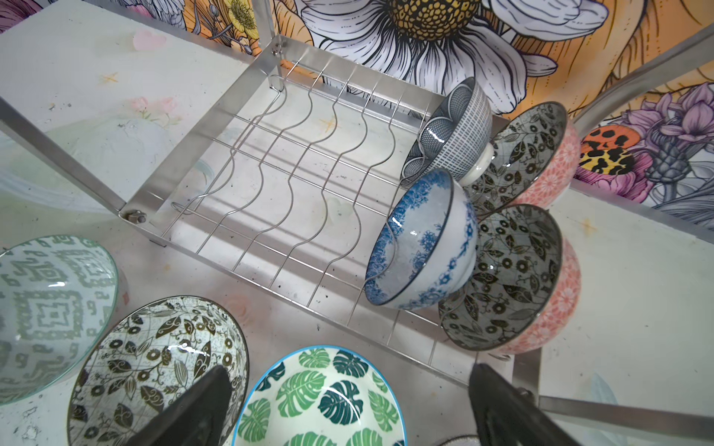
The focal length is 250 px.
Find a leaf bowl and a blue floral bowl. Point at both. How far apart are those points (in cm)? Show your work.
Leaf bowl: at (323, 400), depth ≈ 22.1 cm
Blue floral bowl: at (437, 253), depth ≈ 15.3 cm
Difference in the image plane ≈ 14.8 cm
Depth difference = 22.1 - 15.3 = 6.8 cm
Total distance = sqrt(difference in the image plane^2 + depth difference^2) = sqrt(14.8^2 + 6.8^2) = 16.3 cm
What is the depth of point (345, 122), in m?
0.370
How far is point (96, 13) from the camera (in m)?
0.422
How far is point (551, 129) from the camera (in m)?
0.247
